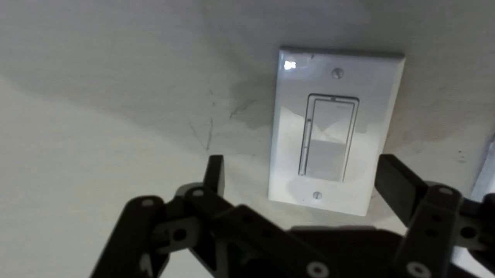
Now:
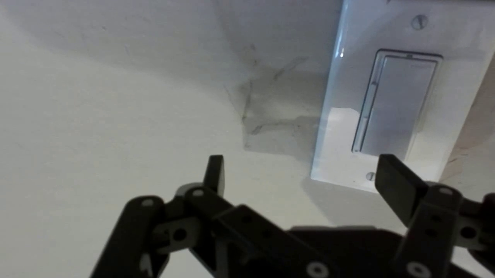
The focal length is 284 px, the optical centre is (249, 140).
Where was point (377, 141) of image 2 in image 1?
[317, 167]
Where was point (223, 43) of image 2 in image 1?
[186, 88]
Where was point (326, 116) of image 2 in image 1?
[276, 145]
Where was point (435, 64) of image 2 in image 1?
[353, 105]
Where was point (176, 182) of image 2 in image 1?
hidden
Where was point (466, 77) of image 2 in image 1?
[378, 115]
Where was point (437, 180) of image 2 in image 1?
[368, 196]
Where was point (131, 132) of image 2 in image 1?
[110, 164]
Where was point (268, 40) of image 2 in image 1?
[223, 86]
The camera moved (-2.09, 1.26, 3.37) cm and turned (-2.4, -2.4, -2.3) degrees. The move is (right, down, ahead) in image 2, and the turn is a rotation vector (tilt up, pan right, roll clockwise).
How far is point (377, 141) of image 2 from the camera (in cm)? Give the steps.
Same point in image 1: (317, 167)
Lens distortion: small
With the camera's turn undone = (317, 167) rotated by (2.4, 2.4, 2.3) degrees = (329, 158)
Parallax in x = 329 - 377 = -48 px
Pixels from centre = 329 - 249 = 80 px
Depth = (focal length * move right - pixels from centre * move ahead) / parallax = (284 * (-2.09) - 80 * 3.37) / (-48) = (-593.56 - 269.6) / (-48) = -863.16 / (-48) = 18.0 cm
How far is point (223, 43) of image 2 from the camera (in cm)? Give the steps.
Same point in image 1: (186, 88)
Lens distortion: small
With the camera's turn undone = (186, 88) rotated by (2.4, 2.4, 2.3) degrees = (200, 74)
Parallax in y = 74 - 43 = 31 px
Pixels from centre = 74 - 140 = -66 px
Depth = (focal length * move down - pixels from centre * move ahead) / parallax = (284 * 1.26 - (-66) * 3.37) / 31 = (357.84 - (-222.42)) / 31 = 580.26 / 31 = 18.7 cm
